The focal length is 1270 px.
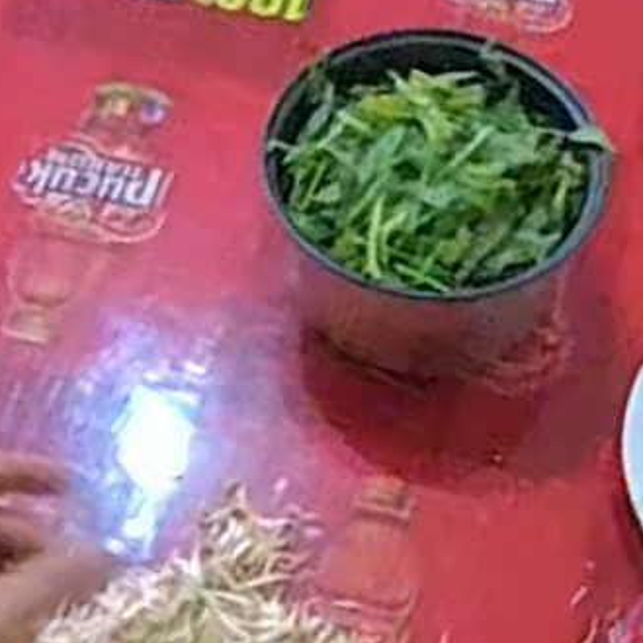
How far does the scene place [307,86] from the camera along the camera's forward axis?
0.692 m

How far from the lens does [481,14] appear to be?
0.855m

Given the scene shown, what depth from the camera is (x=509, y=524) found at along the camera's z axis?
0.670 meters

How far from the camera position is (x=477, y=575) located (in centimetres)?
65.4

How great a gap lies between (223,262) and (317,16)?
211mm

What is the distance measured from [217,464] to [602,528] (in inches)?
8.09

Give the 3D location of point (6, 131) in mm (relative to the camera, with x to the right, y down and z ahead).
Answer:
(-194, -118, 800)

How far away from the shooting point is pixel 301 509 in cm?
67.0

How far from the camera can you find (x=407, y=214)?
2.118ft

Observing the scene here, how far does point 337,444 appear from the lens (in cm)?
69.2

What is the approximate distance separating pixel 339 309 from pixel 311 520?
0.129 metres

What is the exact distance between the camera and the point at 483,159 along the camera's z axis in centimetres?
66.1

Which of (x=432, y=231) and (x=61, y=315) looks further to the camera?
(x=61, y=315)

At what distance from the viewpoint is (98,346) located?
72.0 cm

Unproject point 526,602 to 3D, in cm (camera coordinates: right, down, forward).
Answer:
(10.4, 14.3, 64.5)

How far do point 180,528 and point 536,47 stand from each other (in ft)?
1.330

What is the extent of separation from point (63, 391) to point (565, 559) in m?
0.283

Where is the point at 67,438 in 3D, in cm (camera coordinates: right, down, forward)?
(-13.3, 6.1, 68.2)

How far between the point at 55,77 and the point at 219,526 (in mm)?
331
